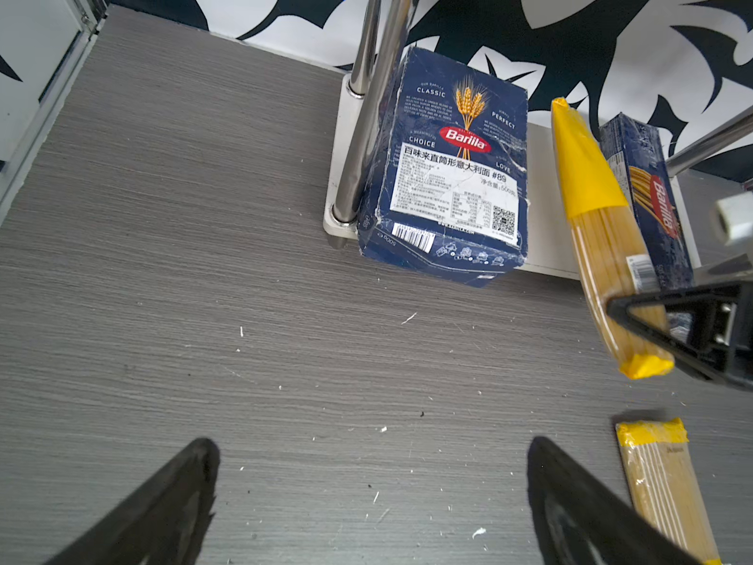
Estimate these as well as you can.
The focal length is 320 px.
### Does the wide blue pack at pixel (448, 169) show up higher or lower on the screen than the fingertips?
higher

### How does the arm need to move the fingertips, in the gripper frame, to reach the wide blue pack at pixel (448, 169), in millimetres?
right 75 mm; up 38 mm; forward 237 mm

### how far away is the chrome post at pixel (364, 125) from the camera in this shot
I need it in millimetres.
211 mm

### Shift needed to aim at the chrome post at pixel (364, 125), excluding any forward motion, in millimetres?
left 1 mm; up 76 mm

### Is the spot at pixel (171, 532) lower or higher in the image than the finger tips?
lower

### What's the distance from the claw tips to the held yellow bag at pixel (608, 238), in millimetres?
316 mm

